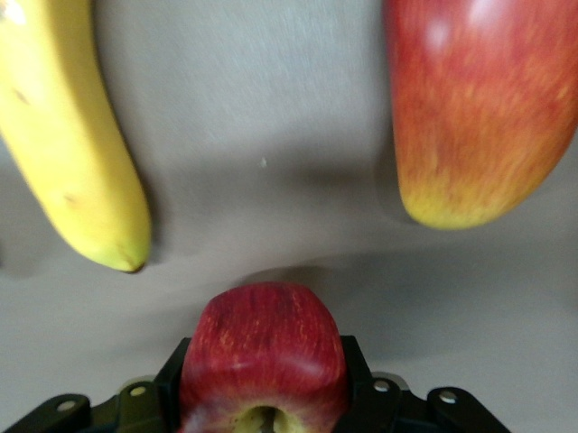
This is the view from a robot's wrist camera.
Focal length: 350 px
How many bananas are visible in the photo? Just one banana
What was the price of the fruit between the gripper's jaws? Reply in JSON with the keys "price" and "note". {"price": null, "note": "The photo can't show what the fruit cost, so I can't tell."}
Which is closer to where the photo was taken from, the apple located at <265, 356> or the spot at <264, 74>? apple located at <265, 356>
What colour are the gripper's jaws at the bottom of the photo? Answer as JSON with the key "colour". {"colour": "black"}
How distant is the apple located at <265, 356> from the spot at <508, 402> (millimetres)? 163
Depth to the spot at <169, 168>, please. Answer in millimetres. 165
